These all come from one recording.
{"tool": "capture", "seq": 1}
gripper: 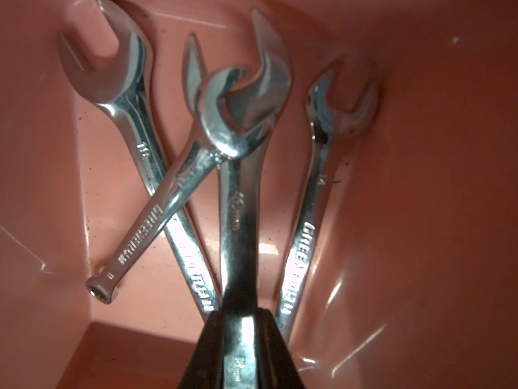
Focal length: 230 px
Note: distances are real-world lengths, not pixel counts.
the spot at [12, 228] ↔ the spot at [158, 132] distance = 7.4 centimetres
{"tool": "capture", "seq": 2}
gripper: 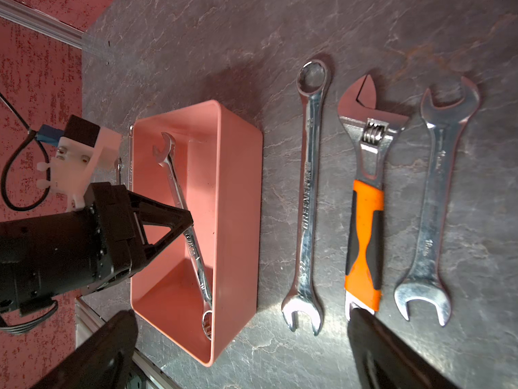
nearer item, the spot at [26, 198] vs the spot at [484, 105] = The spot at [484, 105]
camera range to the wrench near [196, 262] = 25.8 centimetres
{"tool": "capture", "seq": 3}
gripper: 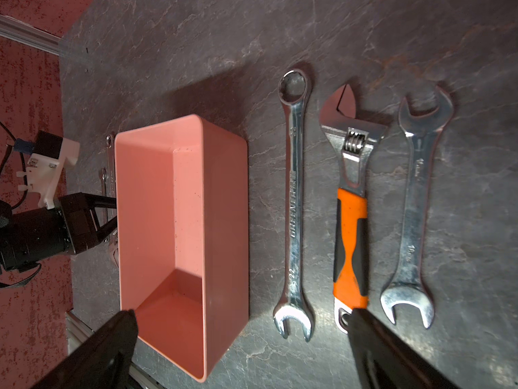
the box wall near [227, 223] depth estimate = 23.9 centimetres
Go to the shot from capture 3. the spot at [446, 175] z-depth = 18.6 centimetres
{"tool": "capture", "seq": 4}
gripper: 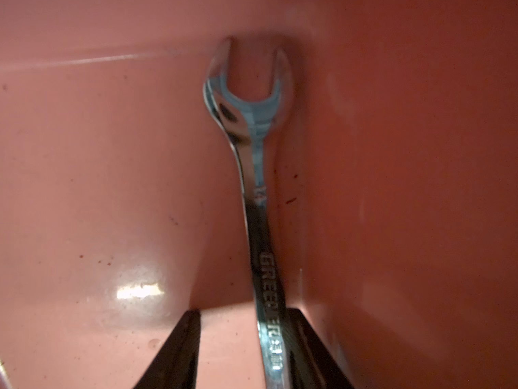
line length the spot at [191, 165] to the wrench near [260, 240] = 3.6 centimetres
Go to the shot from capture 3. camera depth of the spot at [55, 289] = 61.6 centimetres
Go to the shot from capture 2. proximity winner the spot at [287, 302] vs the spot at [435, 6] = The spot at [435, 6]
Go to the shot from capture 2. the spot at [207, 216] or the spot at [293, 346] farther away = The spot at [207, 216]
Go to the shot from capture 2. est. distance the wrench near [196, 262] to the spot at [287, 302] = 11.0 centimetres
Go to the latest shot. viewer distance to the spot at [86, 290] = 8.8 centimetres
